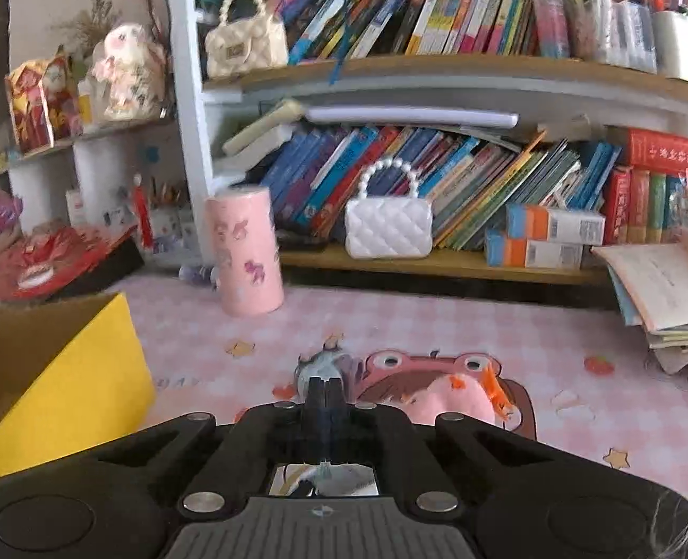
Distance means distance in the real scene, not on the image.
Input: Please determine how far apart the spot at (241, 259) and the spot at (384, 309) are.
Output: Around 0.199 m
Input: How far back from the lens is the spot at (241, 259)?
Output: Around 0.500 m
Input: Find the depth of the spot at (518, 220).
Output: Around 0.517 m
Input: How far is the spot at (384, 309) from me, looking through this camera?
Output: Around 0.529 m
Input: is the spot at (396, 86) nearer to camera compared to the spot at (326, 371)
True or false?
Output: False
Input: At what distance from the camera does the spot at (241, 184) appear?
Output: Around 0.678 m
Input: distance from the spot at (241, 184) to the spot at (396, 86)?
Output: Around 0.318 m
Input: Please tell me the depth of the spot at (648, 240) as seen from the camera.
Output: Around 0.540 m
